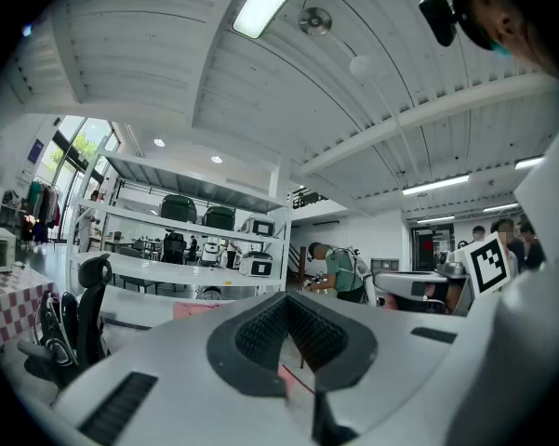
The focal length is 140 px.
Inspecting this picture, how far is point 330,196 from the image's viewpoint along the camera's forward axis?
2.89 meters

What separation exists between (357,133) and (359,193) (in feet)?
6.30

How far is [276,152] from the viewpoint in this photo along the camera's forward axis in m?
2.12

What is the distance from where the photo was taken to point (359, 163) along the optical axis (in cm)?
204.5

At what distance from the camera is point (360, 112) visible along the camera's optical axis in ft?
3.87

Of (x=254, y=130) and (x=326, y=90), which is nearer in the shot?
(x=326, y=90)

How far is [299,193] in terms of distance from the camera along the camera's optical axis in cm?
520.5

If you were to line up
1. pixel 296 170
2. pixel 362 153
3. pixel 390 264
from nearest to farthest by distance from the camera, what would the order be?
pixel 362 153 → pixel 296 170 → pixel 390 264

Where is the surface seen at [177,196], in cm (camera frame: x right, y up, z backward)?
(-92.9, 23.5, -110.2)

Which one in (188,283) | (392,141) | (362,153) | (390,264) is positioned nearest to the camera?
(188,283)

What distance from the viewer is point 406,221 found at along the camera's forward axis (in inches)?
149.51

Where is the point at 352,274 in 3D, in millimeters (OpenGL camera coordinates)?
(840, -608, -1474)

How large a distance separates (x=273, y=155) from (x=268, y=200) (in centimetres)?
108.4

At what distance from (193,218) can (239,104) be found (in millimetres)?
1385

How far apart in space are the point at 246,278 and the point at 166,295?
184.0 centimetres

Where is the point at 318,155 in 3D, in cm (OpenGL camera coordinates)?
(61.8, 107.1, -203.8)

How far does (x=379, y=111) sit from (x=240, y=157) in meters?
1.92

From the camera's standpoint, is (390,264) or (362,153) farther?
(390,264)

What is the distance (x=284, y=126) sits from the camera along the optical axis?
63.14 inches

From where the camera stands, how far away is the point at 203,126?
152.2cm

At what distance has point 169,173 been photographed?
3.300 ft

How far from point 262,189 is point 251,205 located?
3334mm

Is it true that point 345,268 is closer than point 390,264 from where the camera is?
Yes
